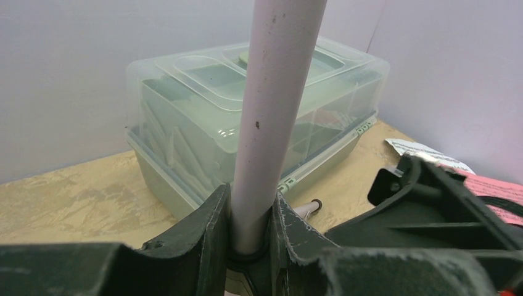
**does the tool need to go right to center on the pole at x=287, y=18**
yes

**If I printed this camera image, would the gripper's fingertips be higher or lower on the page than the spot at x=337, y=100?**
lower

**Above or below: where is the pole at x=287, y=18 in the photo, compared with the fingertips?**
above

